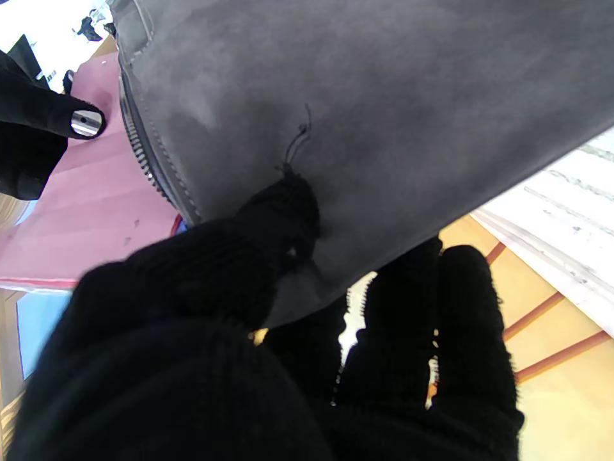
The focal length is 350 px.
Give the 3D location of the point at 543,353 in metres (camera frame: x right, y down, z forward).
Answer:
(0.298, 0.156, 0.471)

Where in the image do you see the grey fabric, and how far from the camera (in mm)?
(375, 108), 128 mm

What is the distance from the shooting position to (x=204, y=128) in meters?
0.145

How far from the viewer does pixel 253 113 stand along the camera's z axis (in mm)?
140

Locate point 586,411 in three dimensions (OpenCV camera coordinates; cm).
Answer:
(32.7, 21.3, 43.9)

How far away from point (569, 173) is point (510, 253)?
27.4 centimetres

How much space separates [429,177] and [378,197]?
18 mm

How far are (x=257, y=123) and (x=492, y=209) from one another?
0.407m

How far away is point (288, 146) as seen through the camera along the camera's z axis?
0.137m

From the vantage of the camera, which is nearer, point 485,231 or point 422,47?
point 422,47

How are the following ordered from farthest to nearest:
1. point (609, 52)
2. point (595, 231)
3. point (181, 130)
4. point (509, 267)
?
point (509, 267), point (595, 231), point (181, 130), point (609, 52)

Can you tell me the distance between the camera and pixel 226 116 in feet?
0.469

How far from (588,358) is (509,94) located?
48.5 centimetres

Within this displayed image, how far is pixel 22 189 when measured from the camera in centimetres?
20.0

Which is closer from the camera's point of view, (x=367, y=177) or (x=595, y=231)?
(x=367, y=177)

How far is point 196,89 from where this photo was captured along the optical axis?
0.146 metres

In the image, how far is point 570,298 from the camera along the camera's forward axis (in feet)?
1.557

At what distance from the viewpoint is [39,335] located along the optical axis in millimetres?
729
